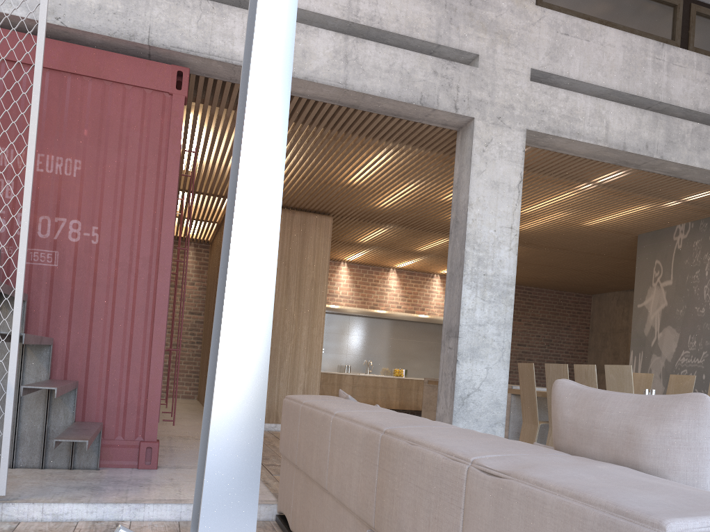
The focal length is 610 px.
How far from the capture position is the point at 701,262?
315 inches

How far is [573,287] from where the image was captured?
14.3 meters

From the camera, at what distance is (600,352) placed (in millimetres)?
14607

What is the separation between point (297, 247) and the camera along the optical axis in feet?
29.5

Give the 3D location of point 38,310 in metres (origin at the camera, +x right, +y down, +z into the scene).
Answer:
(-2.29, 0.32, 4.41)

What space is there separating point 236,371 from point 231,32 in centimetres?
459

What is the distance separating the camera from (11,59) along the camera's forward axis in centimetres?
459

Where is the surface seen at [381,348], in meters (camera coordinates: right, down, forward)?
(0.56, 1.77, 12.92)

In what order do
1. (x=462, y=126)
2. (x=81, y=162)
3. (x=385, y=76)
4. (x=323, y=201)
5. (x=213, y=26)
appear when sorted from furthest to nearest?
(x=323, y=201) → (x=462, y=126) → (x=385, y=76) → (x=213, y=26) → (x=81, y=162)

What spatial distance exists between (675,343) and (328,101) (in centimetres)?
578

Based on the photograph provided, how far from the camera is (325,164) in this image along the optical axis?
7.24m

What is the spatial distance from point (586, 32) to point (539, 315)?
956 centimetres

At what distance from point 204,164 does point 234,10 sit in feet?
9.36

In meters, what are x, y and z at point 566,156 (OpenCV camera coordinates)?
(2.12, -1.08, 6.34)

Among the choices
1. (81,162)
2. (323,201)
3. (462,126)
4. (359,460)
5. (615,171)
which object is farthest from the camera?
(323,201)

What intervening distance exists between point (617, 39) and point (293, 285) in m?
4.95

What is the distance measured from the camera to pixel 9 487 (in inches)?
139

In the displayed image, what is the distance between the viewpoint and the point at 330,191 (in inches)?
322

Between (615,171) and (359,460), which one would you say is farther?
(615,171)

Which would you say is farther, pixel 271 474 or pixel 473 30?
pixel 473 30

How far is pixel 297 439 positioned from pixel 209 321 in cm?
805

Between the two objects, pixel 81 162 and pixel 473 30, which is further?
pixel 473 30

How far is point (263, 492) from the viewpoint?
390cm
